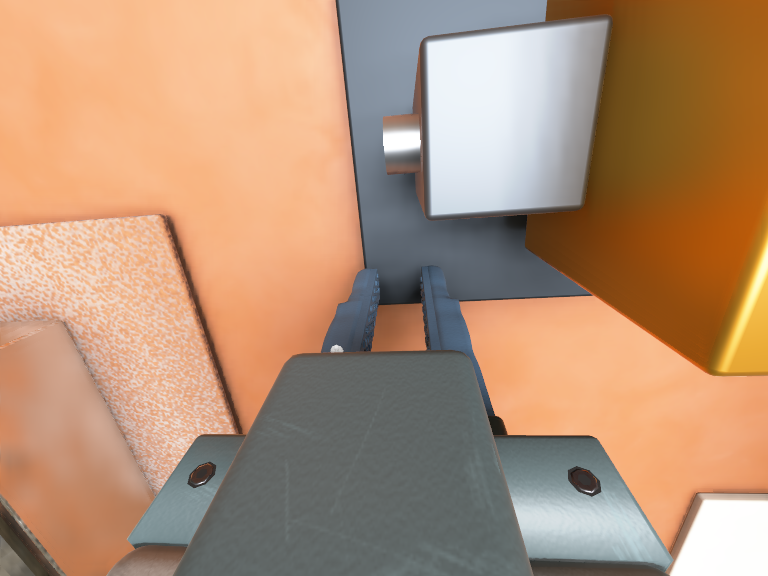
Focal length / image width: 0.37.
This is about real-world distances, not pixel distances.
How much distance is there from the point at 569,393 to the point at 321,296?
0.176m

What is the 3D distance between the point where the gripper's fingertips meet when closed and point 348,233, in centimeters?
4.0

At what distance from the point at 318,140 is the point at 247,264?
0.274ft

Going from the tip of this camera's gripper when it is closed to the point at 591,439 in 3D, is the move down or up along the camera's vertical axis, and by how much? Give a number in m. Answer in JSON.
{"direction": "down", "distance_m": 0.032}

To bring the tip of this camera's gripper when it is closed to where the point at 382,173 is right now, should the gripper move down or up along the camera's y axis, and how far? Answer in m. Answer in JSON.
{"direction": "up", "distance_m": 0.052}

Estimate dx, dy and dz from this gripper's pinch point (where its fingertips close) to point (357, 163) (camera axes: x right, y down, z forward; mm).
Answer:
(-22, -57, -20)

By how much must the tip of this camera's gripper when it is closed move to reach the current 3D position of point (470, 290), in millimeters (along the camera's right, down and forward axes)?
(39, 5, 0)

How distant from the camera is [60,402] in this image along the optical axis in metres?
0.194

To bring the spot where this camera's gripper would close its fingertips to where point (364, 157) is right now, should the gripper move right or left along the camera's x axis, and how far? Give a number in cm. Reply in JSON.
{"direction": "left", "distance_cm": 1.8}

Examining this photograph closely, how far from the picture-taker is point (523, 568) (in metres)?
0.025

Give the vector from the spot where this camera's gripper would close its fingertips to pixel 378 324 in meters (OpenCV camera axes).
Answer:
(-0.012, 0.027, 0.026)

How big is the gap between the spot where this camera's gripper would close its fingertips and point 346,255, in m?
0.036

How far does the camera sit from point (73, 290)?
0.189 meters

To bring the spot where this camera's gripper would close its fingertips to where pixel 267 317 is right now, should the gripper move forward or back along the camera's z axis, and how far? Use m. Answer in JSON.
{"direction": "forward", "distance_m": 0.029}

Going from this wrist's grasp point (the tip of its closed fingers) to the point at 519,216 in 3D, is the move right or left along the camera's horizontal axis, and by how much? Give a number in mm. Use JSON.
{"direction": "right", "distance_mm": 59}

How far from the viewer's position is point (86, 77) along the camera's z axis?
0.501 ft

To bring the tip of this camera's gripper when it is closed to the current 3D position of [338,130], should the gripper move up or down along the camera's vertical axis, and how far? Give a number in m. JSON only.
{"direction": "up", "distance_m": 0.076}

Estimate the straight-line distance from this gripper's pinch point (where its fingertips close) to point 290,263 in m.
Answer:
0.067

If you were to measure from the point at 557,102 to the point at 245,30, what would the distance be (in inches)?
5.84

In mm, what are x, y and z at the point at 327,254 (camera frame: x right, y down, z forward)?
(-33, -20, 179)
